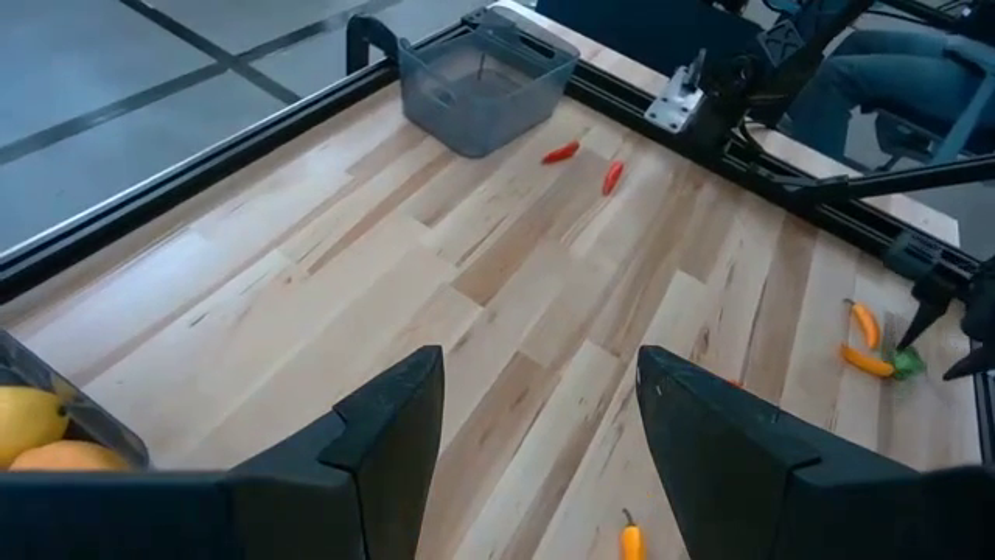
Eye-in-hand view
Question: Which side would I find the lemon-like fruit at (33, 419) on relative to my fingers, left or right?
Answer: left

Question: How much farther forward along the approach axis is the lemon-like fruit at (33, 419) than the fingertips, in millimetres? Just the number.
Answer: 142

